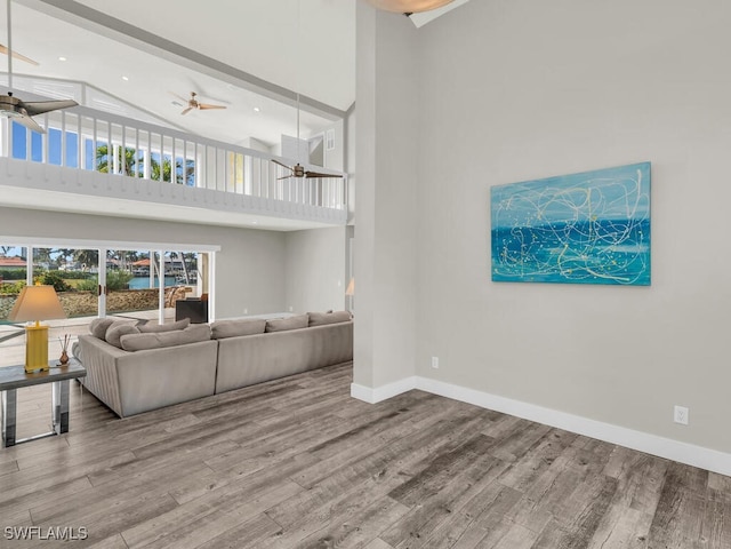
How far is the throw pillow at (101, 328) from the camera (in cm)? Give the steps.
Opposite edges: (109, 317), (97, 338)
Actual size ≈ 26.0 cm
Apparent size = √((109 - 97)² + (338 - 317)²) = 24 px
Focal length ≈ 380 px
Distance from the camera = focal length × actual size / apparent size = 380 × 26.0 / 24 = 411.7 cm
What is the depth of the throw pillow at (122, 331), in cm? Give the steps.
Opposite edges: (108, 343), (134, 322)
Actual size ≈ 32.4 cm
Apparent size = √((134 - 108)² + (343 - 322)²) = 33 px
Distance from the camera = focal length × actual size / apparent size = 380 × 32.4 / 33 = 373.1 cm
